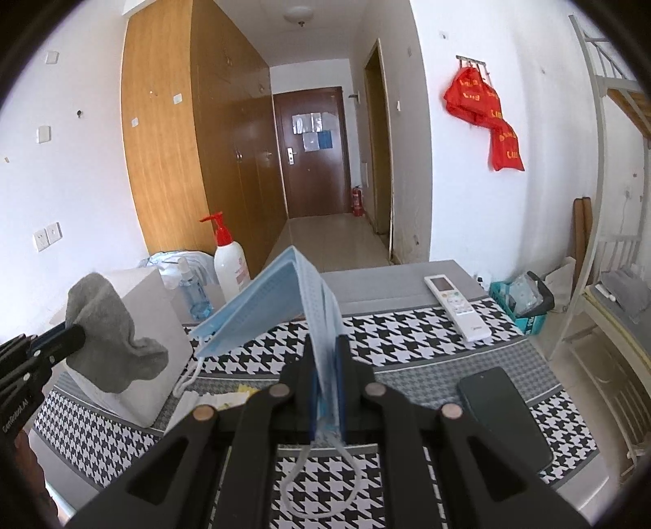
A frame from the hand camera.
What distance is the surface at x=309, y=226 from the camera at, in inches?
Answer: 135.0
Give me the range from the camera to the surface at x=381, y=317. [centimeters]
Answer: 41.3
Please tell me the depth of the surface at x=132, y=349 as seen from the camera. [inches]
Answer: 6.0
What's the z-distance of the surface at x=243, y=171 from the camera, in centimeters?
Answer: 193.4
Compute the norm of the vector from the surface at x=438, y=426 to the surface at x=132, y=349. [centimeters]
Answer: 21.5
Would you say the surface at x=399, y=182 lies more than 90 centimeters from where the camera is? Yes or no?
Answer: Yes.
